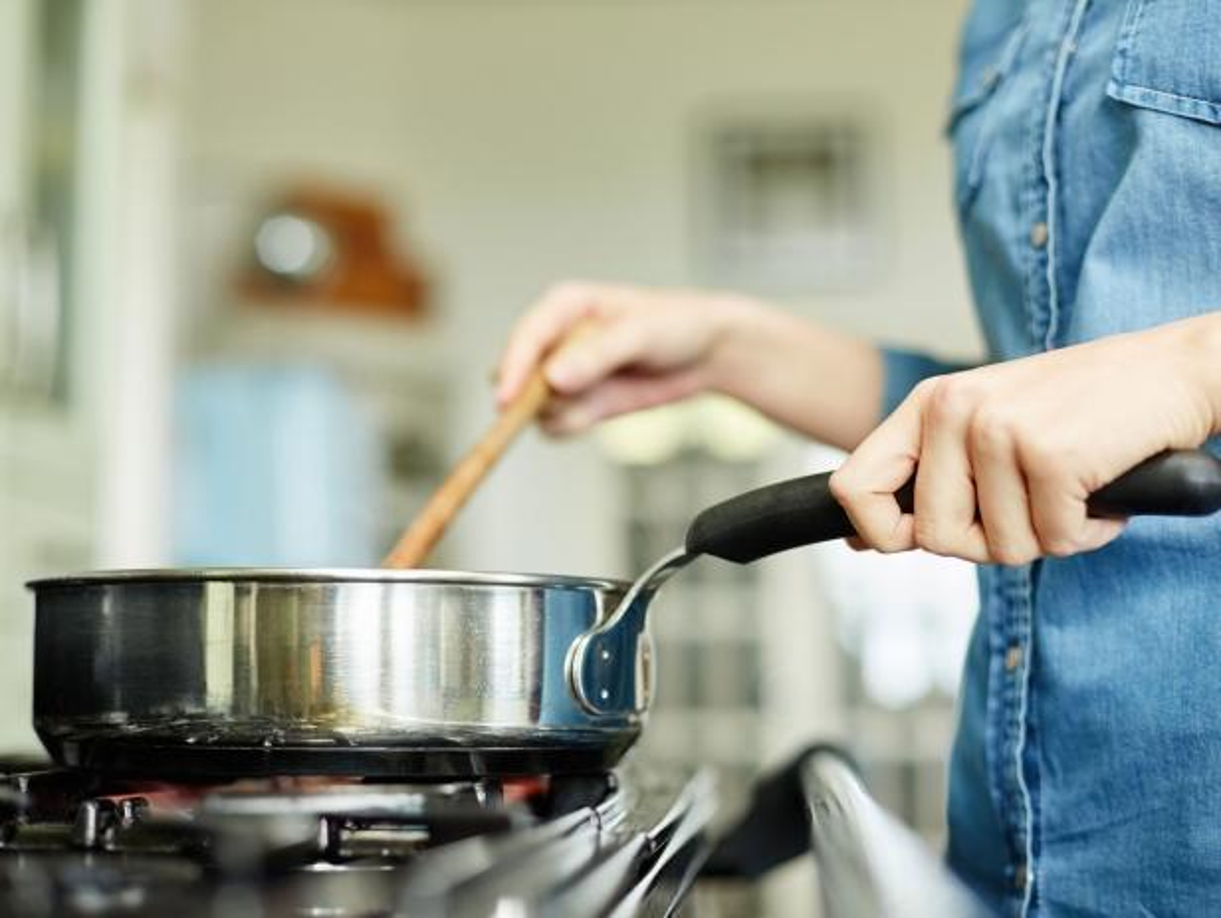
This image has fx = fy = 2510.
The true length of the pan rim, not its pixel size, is 24.2 centimetres.
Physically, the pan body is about 24.6 centimetres in length.
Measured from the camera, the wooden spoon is 126.5 centimetres away.
